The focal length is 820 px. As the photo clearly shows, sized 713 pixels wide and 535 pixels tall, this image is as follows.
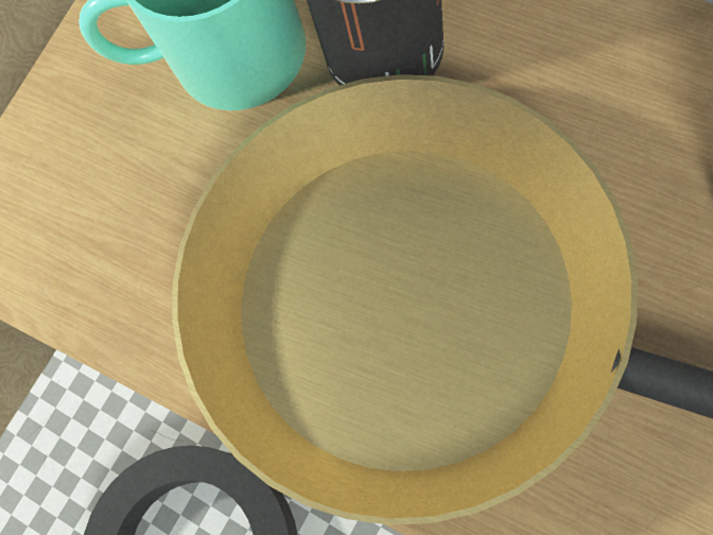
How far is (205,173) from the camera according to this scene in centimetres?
50.8

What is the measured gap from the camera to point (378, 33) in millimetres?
432

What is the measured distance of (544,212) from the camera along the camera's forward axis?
1.525 ft

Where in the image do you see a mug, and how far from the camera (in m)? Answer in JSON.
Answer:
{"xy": [212, 46], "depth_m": 0.449}

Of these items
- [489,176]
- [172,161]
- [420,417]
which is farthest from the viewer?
[172,161]

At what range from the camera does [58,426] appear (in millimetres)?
474

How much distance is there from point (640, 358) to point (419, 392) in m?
0.116

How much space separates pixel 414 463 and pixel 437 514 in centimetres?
5.0

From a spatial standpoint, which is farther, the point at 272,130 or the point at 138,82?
the point at 138,82

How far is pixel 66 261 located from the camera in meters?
0.503

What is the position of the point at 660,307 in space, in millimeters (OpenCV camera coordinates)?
(165, 22, 448)

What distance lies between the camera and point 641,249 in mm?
459

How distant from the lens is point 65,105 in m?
0.536

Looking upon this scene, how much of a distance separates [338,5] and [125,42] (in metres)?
0.196

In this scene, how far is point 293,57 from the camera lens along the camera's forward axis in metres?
0.505

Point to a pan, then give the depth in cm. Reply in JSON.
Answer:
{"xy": [421, 305], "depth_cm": 46.2}

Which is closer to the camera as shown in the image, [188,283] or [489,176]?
[188,283]

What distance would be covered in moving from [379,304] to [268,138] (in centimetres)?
11.3

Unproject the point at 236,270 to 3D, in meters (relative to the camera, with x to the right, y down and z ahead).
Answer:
(-0.070, 0.002, 0.475)
